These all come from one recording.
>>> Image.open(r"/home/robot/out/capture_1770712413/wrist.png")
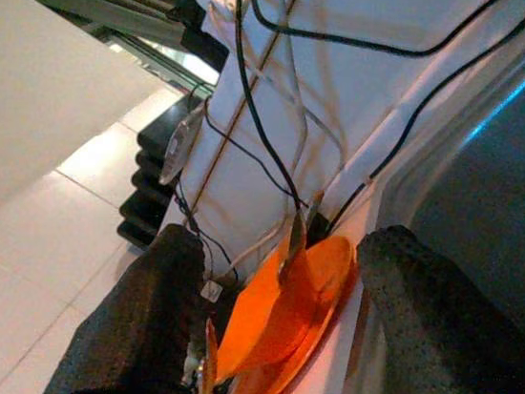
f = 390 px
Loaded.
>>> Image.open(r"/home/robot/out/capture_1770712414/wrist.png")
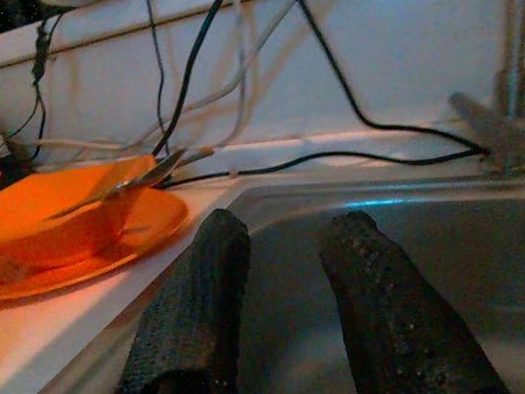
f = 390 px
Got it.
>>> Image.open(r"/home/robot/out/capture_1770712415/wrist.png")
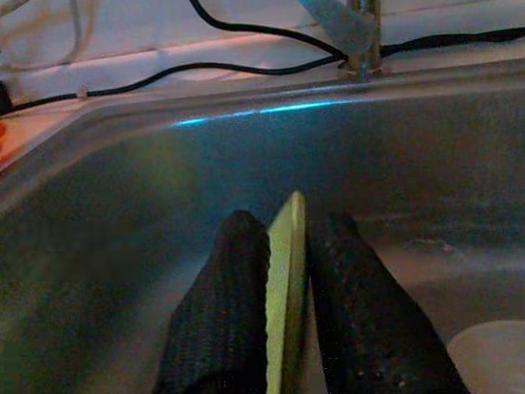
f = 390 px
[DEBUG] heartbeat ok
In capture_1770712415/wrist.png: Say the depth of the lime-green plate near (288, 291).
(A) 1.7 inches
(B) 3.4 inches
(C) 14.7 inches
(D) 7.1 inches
(B)

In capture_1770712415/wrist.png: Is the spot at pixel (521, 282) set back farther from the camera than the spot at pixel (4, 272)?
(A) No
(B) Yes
(B)

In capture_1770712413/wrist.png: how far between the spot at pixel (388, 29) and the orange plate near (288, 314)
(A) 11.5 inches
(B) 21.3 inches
(A)

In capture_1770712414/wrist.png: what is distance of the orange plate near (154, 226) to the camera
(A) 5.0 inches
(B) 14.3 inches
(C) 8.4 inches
(B)

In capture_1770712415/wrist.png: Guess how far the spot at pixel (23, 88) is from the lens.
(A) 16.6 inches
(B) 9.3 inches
(A)

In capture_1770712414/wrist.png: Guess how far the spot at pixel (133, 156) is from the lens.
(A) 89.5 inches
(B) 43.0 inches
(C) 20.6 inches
(C)

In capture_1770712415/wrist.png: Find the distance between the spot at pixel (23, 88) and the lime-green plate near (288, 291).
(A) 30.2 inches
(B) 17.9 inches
(B)

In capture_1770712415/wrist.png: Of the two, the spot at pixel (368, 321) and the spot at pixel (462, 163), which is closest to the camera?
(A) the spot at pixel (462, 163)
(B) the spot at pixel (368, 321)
(B)

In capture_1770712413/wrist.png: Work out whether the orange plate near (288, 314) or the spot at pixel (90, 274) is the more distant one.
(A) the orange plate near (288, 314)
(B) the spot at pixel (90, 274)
(B)

